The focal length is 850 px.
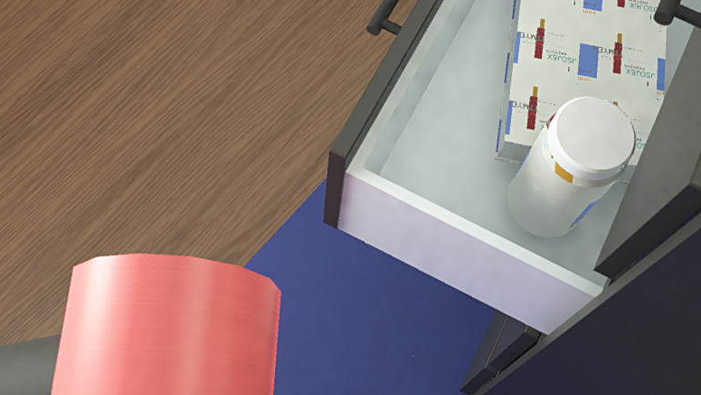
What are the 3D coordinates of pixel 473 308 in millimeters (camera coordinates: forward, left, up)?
(953, -138, -125)

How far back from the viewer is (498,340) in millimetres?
792

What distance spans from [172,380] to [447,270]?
0.290 meters

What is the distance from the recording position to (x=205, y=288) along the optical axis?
1.277 feet

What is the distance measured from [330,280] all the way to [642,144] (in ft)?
1.355

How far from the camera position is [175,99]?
2.017m

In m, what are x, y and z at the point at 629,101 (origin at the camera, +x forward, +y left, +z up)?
(0.668, -0.222, 0.076)

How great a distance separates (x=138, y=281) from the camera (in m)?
0.384

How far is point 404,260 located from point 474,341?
1.084 feet

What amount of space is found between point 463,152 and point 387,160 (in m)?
0.062

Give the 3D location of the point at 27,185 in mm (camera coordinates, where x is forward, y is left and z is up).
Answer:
(1916, 721, 27)

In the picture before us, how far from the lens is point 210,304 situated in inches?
15.27

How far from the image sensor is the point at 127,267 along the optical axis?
1.275ft

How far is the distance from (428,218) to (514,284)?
80 millimetres

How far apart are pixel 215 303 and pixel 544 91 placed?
1.230ft

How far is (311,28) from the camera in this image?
2111 mm

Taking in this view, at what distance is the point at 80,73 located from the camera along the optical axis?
79.78 inches

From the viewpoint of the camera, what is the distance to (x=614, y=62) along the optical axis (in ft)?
2.231
